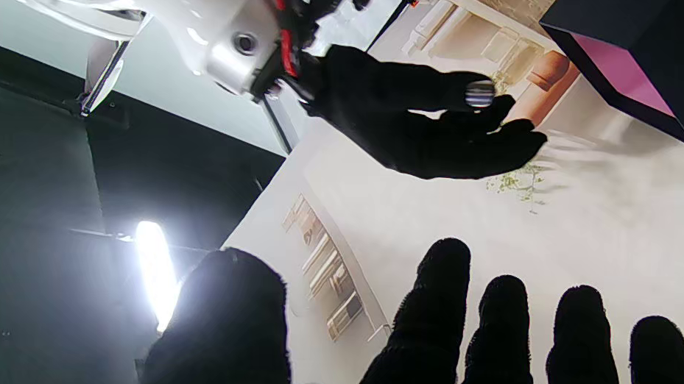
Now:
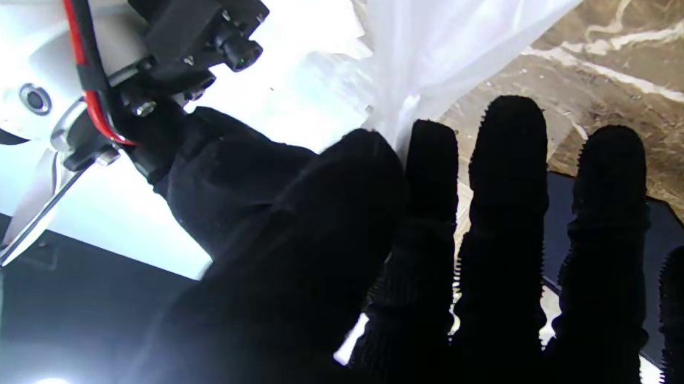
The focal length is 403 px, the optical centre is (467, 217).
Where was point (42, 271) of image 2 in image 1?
[119, 129]
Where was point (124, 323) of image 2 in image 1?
[196, 179]
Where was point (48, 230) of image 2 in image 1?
[116, 91]
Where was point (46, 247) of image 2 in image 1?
[116, 108]
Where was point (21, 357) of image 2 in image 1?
[118, 202]
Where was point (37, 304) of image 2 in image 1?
[121, 158]
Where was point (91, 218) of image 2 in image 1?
[150, 80]
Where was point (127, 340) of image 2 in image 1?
[201, 194]
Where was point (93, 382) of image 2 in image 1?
[180, 227]
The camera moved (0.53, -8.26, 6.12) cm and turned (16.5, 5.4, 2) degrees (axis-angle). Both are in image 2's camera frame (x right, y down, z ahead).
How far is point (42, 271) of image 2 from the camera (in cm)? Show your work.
Same point in image 1: (119, 129)
Lens distortion: too large to triangulate
Estimated depth ≈ 234.7 cm
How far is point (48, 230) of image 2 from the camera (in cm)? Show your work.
Same point in image 1: (116, 91)
Lens distortion: too large to triangulate
Estimated depth ≈ 247.2 cm
